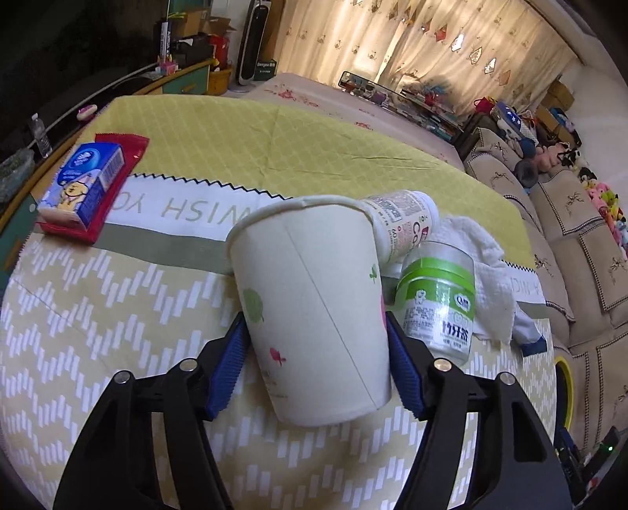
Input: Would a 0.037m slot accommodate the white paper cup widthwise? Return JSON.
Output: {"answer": false}
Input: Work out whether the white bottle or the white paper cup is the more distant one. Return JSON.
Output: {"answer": "white bottle"}
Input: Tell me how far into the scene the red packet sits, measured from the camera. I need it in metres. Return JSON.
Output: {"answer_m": 0.152}
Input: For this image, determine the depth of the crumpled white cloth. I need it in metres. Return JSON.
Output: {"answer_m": 0.171}
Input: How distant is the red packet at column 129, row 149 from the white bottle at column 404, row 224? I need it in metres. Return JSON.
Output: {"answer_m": 0.227}
